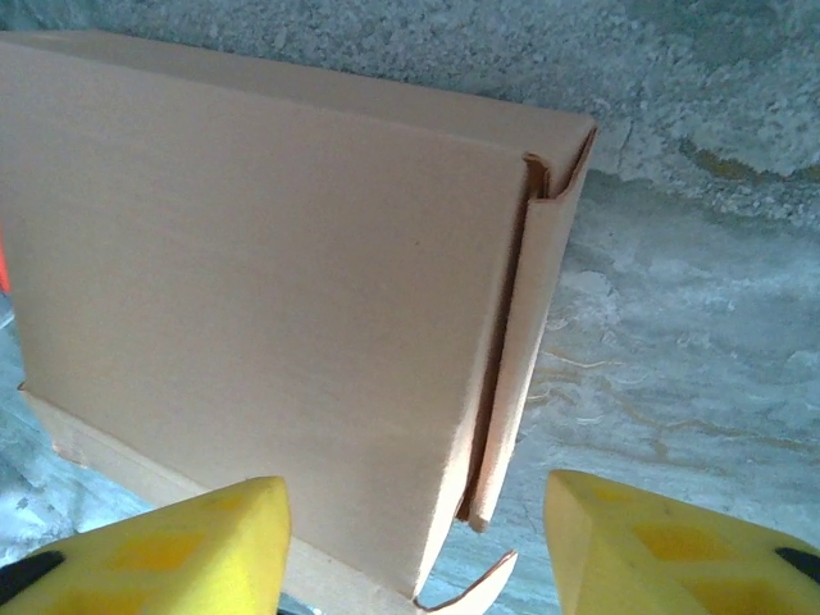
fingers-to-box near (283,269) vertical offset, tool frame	36 millimeters up.
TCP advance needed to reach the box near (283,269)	24 millimeters.
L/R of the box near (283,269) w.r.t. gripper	Left.
